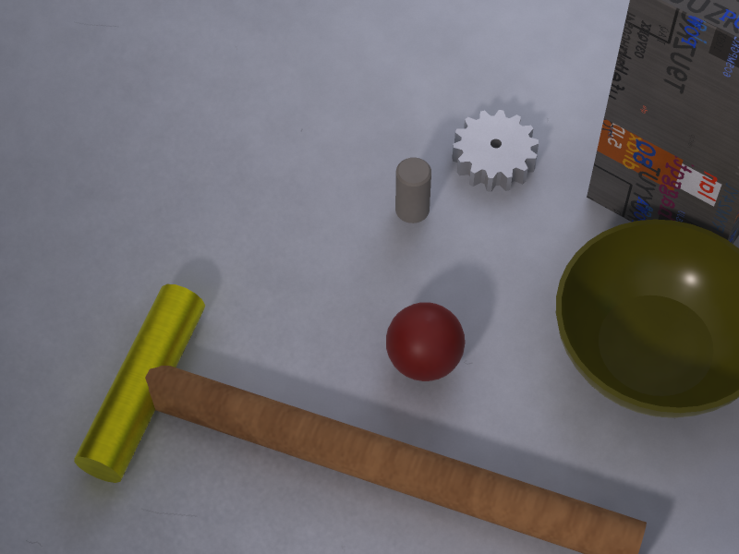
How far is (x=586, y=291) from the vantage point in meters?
0.787

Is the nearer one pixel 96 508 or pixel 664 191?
pixel 96 508

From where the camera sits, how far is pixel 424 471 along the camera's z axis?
724 mm

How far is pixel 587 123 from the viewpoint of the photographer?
869 millimetres

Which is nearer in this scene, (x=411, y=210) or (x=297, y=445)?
(x=297, y=445)

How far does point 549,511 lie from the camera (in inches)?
28.02

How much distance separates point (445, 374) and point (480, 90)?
211 millimetres

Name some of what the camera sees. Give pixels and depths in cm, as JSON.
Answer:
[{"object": "hammer", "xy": [322, 441], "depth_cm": 73.3}, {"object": "cylinder", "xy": [413, 189], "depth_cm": 80.1}]

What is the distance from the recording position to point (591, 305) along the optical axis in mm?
789

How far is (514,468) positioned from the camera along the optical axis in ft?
2.465

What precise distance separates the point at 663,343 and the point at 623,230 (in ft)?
0.220

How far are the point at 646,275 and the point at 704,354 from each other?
0.180ft

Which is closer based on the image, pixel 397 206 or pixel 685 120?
pixel 685 120

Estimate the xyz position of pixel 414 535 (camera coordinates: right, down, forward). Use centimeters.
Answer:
(2.3, 13.3, 73.3)

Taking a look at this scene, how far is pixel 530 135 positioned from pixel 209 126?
196 millimetres

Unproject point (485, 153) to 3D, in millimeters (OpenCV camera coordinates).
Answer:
(69, -73, 840)

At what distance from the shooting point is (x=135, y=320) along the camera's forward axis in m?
0.799

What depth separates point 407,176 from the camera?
80.0 centimetres
